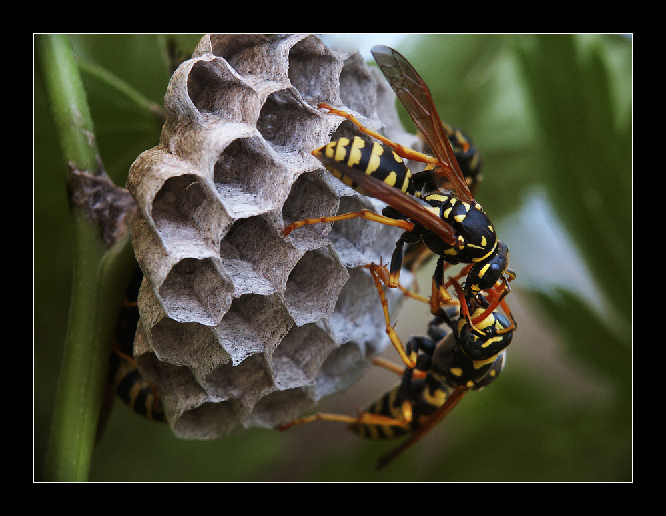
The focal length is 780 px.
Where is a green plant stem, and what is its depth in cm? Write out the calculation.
Position in the image: (88, 267)
Opposite edges: (65, 38), (85, 477)
Span in pixels = √((85 − 65)² + (477 − 38)²) = 439 px
True span ≈ 3.6 cm
Distance = focal length × true span / span in pixels = 780 × 3.6 / 439 = 6.4 cm
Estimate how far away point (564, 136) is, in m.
0.088
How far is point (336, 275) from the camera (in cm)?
6.8
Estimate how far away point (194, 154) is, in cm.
6.1
